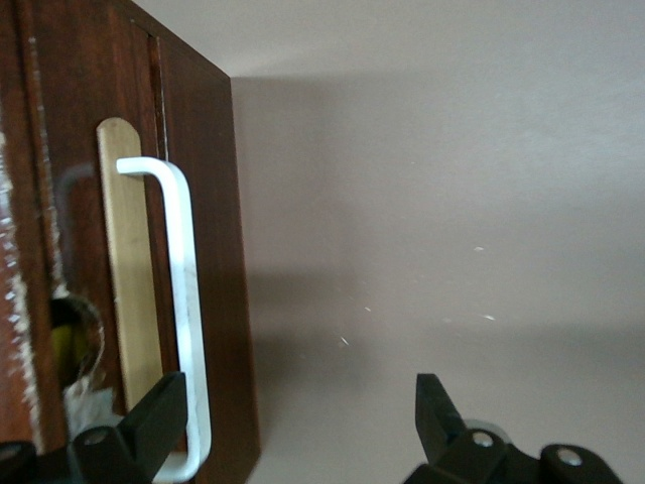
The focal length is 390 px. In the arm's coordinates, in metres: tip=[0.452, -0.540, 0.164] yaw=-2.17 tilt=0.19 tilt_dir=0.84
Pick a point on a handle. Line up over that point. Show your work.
Handle: pixel (179, 466)
Where the gripper would land: (352, 306)
Error right in the image ~ -0.070 m
Error up in the image ~ -0.052 m
Image right, in the arm's axes = (cos(yaw), sin(yaw)) = (cos(-2.17), sin(-2.17)) = (-0.564, -0.826)
Image up, in the arm's axes = (-sin(yaw), cos(yaw)) = (0.826, -0.564)
Move = error right * image right + error up * image up = -0.070 * (-0.564, -0.826) + (-0.052) * (0.826, -0.564) = (-0.003, 0.087) m
Target = tip + move = (0.452, -0.540) + (-0.003, 0.087) = (0.449, -0.453) m
Length of the move = sqrt((-0.003)**2 + 0.087**2) = 0.087 m
Lined up before moving (within 0.02 m)? 0.087 >= 0.02, so no
